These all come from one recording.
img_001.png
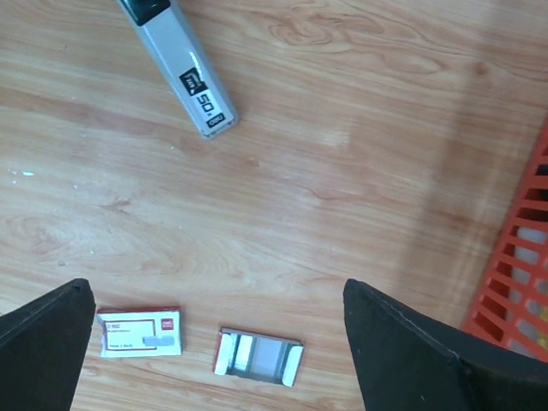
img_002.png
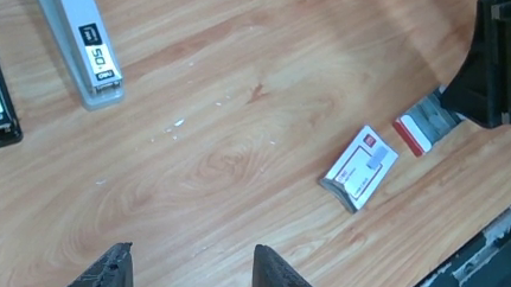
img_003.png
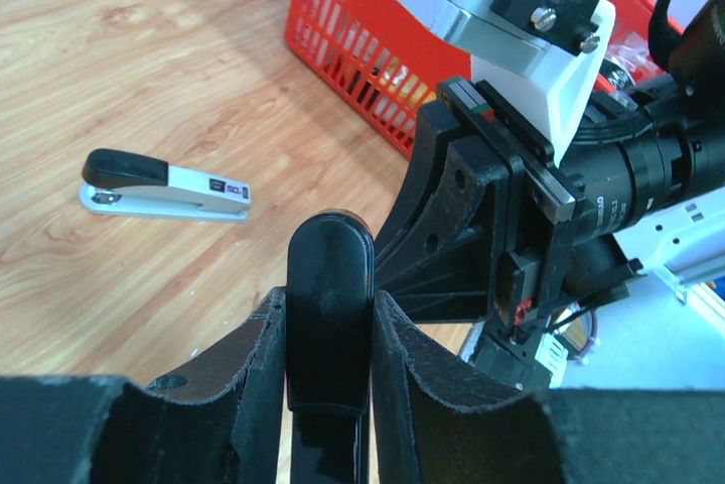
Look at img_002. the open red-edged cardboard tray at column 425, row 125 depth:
0.463 m.
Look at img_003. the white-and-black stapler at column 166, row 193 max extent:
0.144 m.
